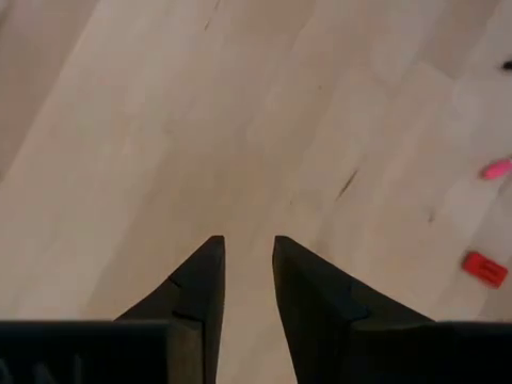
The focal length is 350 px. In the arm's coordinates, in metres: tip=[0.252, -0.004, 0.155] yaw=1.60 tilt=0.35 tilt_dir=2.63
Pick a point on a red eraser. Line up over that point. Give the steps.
Red eraser: at (480, 266)
Where the gripper would land: (191, 208)
Gap right in the image ~ 0.268 m
Gap up in the image ~ -0.058 m
Image right, in the arm's axes = (cos(yaw), sin(yaw)) = (cos(1.60), sin(1.60)) = (-0.029, 1.000)
Image up, in the arm's axes = (-sin(yaw), cos(yaw)) = (-1.000, -0.029)
Move = gap right * image right + gap up * image up = 0.268 * (-0.029, 1.000) + (-0.058) * (-1.000, -0.029) = (0.050, 0.270) m
Target = tip + move = (0.252, -0.004) + (0.050, 0.270) = (0.302, 0.266) m
Length of the move = sqrt(0.050**2 + 0.270**2) = 0.275 m
Lined up before the move (within 0.02 m)? 0.275 >= 0.02, so no
